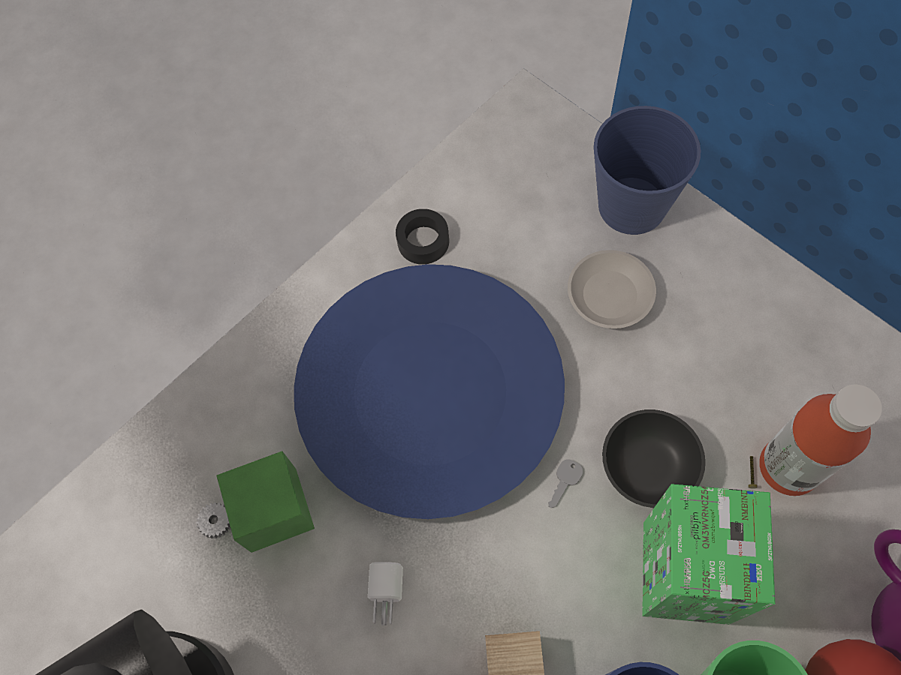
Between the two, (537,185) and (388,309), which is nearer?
(388,309)

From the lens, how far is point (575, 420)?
76.7 centimetres

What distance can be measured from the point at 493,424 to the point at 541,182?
0.25m

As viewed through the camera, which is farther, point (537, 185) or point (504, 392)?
point (537, 185)

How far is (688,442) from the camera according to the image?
73.6 centimetres

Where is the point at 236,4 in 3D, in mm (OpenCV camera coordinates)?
(-509, -791, 2119)

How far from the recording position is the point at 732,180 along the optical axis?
115.0 cm

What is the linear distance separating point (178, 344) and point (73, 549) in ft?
3.48

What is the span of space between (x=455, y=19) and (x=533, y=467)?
1587mm

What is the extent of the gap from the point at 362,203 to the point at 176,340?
47.3 centimetres

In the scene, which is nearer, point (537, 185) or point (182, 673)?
point (182, 673)

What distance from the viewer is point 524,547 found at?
0.73 meters

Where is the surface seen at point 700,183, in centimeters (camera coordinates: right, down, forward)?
(33.8, -20.8, 120.4)

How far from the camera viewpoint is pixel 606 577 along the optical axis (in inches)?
28.09

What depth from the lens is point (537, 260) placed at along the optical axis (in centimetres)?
83.1

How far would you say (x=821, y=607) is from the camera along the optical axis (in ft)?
2.29

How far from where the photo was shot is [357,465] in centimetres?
74.6
